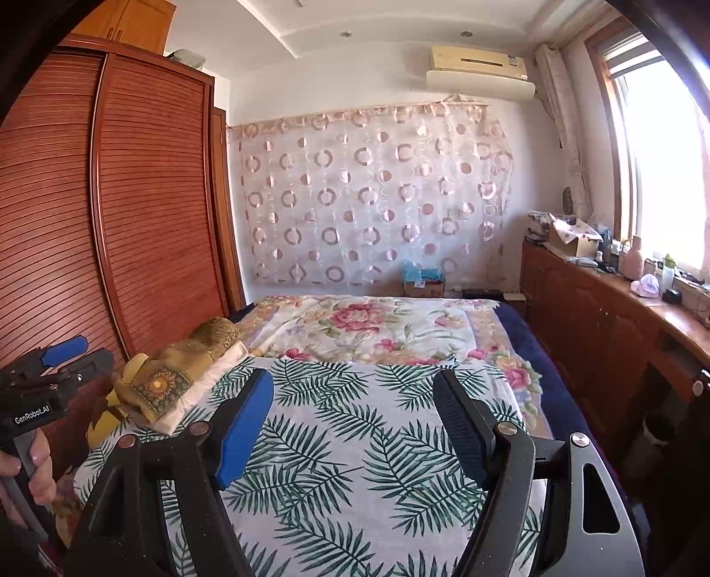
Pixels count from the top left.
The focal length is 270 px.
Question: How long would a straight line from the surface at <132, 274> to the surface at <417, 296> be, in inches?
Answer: 69.2 in

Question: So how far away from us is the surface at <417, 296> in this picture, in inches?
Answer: 77.7 in

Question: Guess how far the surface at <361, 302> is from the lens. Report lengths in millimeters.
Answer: 1518 mm

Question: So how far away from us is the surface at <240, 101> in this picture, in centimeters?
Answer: 177.9 cm

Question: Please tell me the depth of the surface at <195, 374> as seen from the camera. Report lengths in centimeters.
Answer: 42.5 cm

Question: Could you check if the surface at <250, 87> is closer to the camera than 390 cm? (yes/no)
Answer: yes

